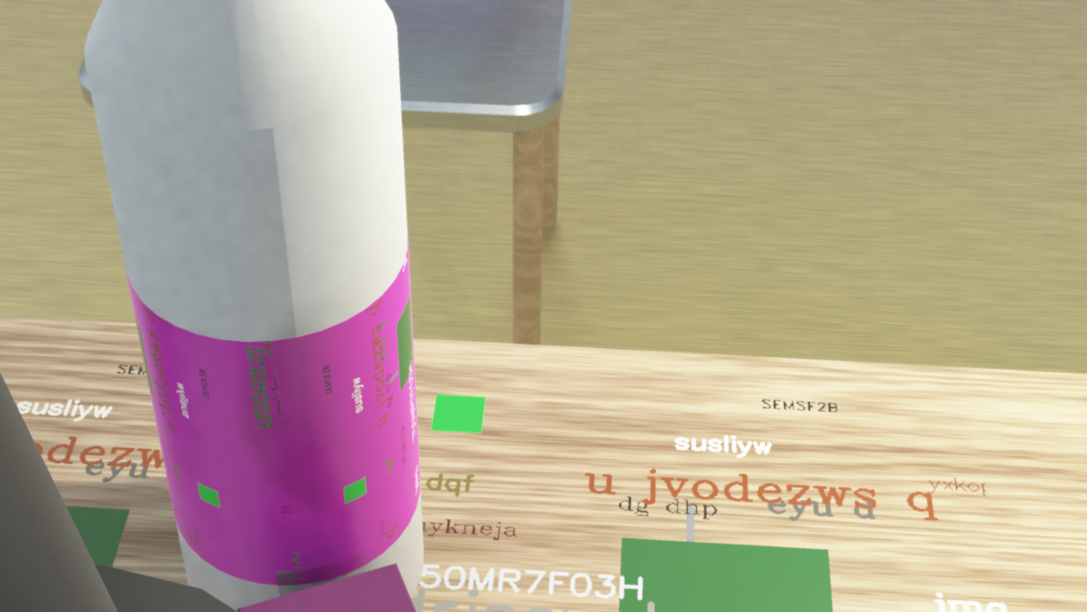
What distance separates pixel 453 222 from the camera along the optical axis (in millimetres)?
2147

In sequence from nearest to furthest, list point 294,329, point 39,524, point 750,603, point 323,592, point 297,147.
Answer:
point 39,524 → point 297,147 → point 294,329 → point 323,592 → point 750,603

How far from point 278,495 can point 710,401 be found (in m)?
0.219

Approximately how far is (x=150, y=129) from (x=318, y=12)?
55mm

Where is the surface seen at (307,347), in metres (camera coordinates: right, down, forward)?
(-0.071, 0.012, 0.526)

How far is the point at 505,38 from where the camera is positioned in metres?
1.629

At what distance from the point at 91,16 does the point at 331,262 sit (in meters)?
2.077

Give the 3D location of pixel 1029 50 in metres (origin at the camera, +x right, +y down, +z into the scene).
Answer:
(0.673, -0.355, 2.436)

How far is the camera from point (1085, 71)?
2.401 m

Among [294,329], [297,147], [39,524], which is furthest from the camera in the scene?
[294,329]

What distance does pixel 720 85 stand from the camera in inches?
93.09

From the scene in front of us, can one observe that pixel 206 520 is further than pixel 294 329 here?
Yes

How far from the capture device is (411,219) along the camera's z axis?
2151mm

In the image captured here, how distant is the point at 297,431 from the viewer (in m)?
0.548

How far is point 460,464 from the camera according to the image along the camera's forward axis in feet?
2.275

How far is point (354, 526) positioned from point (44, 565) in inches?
11.82

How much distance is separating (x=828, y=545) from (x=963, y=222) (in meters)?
1.562

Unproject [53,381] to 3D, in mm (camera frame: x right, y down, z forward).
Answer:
(-202, 31, 724)

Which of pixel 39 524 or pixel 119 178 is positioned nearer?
pixel 39 524

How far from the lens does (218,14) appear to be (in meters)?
0.460

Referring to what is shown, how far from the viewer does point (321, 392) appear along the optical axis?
54.0 cm

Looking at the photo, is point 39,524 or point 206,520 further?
point 206,520

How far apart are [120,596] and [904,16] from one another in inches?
88.50
